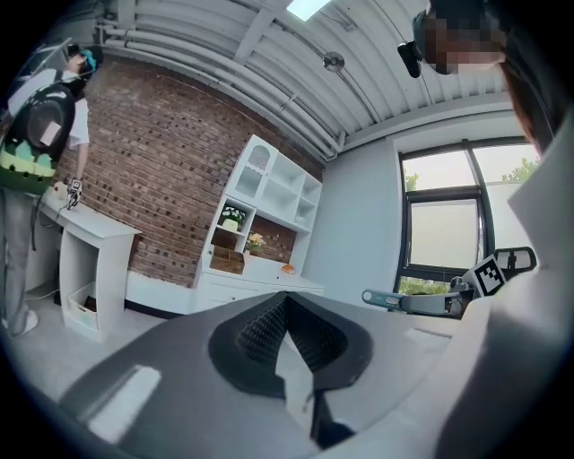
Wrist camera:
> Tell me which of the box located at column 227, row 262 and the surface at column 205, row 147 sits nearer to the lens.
The box located at column 227, row 262.
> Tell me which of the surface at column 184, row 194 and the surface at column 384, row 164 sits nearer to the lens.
The surface at column 184, row 194.
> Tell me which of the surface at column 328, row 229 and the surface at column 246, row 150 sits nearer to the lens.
The surface at column 246, row 150.
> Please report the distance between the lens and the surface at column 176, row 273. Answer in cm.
100.8 cm.
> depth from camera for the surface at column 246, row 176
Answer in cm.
111.0 cm.
